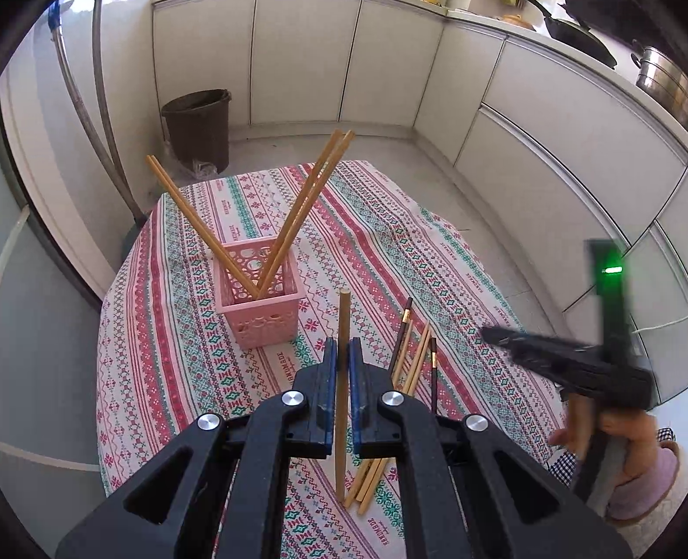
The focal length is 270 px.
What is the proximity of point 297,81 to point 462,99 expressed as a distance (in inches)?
26.66

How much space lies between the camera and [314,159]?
1014 millimetres

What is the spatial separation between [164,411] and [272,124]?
1153 mm

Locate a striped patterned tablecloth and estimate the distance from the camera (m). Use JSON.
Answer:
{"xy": [389, 239], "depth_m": 0.417}

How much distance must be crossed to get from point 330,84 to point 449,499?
4.092 ft

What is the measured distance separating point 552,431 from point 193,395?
0.480 m

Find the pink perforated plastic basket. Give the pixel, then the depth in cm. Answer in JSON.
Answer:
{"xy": [262, 309], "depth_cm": 22.1}

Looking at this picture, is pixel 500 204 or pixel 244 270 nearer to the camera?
pixel 244 270

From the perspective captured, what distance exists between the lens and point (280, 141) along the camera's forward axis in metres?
1.065

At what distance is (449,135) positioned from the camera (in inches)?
38.47

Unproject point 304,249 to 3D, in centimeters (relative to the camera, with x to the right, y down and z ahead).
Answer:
(-5.6, -4.3, 38.0)

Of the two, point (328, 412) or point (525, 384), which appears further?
point (525, 384)

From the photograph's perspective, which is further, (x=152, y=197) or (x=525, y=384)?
(x=152, y=197)

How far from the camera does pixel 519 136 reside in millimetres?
651

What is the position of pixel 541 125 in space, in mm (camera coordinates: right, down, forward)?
(606, -472, 554)

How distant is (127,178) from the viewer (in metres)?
0.573

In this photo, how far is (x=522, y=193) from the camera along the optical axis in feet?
2.347

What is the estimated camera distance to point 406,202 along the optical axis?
1.561 ft

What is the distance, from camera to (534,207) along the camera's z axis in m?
0.685
